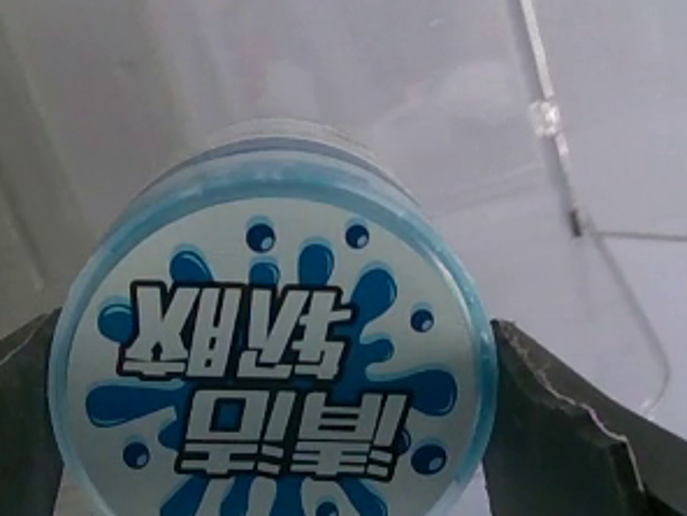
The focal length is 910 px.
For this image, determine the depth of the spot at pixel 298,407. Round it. 0.13 metres.
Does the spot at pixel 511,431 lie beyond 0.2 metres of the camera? No.
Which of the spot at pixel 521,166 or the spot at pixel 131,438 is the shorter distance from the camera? The spot at pixel 131,438.
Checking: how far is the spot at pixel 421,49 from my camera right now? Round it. 0.46 metres.
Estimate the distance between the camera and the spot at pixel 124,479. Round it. 0.13 metres.
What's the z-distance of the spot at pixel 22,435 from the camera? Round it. 0.12 metres.
